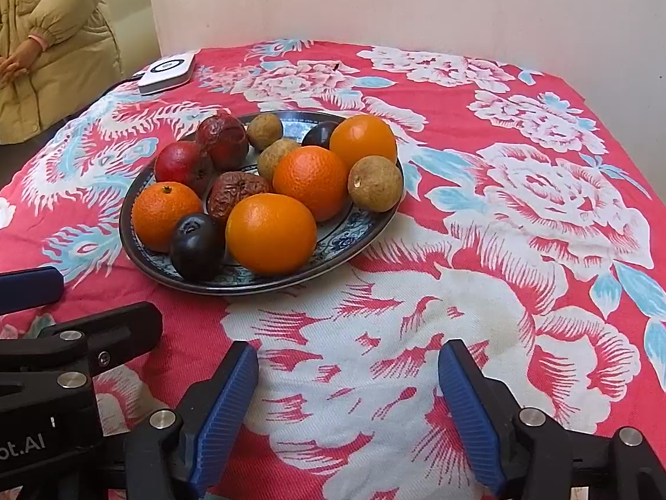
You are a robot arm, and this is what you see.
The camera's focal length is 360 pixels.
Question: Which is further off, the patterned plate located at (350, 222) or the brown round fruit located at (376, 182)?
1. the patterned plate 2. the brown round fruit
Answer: 1.

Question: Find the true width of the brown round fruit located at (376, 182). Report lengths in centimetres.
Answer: 2.2 centimetres

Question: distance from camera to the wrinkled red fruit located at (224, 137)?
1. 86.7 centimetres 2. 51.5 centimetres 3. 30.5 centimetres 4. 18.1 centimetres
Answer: 4.

